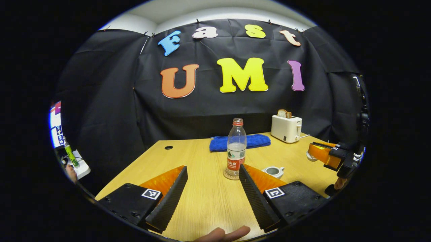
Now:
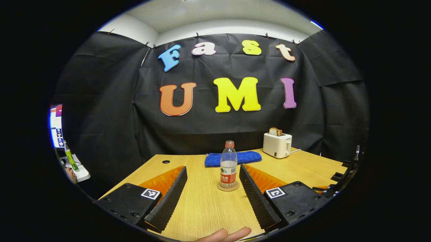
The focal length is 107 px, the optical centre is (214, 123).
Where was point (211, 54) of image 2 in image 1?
[213, 37]
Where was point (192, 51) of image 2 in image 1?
[193, 35]
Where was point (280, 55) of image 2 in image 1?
[285, 39]
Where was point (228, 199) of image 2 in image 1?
[235, 190]
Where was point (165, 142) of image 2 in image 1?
[168, 126]
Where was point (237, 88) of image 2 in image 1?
[242, 68]
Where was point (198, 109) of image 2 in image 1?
[201, 89]
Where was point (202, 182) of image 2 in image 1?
[206, 168]
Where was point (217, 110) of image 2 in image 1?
[221, 90]
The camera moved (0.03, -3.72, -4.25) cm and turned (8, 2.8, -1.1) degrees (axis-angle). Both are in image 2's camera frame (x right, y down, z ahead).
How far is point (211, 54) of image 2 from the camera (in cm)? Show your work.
Match in image 1: (213, 37)
Lens distortion: too large to triangulate
Depth ≈ 73.1 cm
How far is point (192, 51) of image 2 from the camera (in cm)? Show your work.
Match in image 1: (193, 35)
Lens distortion: too large to triangulate
Depth ≈ 72.4 cm
